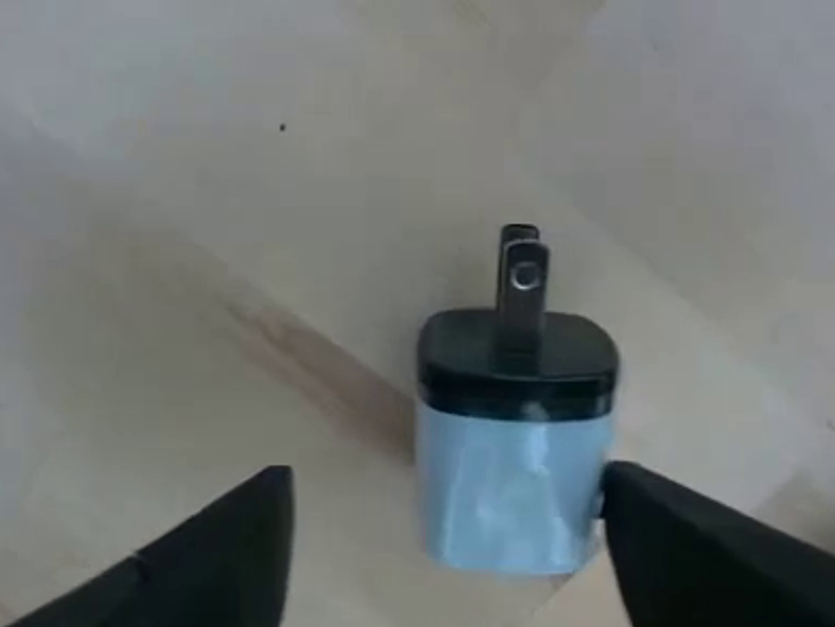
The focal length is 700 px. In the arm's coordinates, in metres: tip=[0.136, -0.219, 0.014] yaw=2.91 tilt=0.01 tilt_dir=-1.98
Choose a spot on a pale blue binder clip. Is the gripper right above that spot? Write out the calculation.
Pale blue binder clip: at (513, 449)
Going straight down, the gripper lands at: (467, 507)
Offset right in the image ≈ 0.007 m
Offset up in the image ≈ 0.011 m
Image right, in the arm's axes = (cos(yaw), sin(yaw)) = (cos(2.91), sin(2.91)) = (-0.973, 0.230)
Image up, in the arm's axes = (-sin(yaw), cos(yaw)) = (-0.230, -0.973)
Move = offset right · image right + offset up · image up = 0.007 · (-0.973, 0.230) + 0.011 · (-0.230, -0.973) = (-0.009, -0.009) m
Goal = tip + move = (0.136, -0.219) + (-0.009, -0.009) = (0.127, -0.228) m
Length of the move = √((-0.009)² + (-0.009)²) = 0.013 m
Lined up (within 0.02 m)? 0.013 < 0.02, so yes
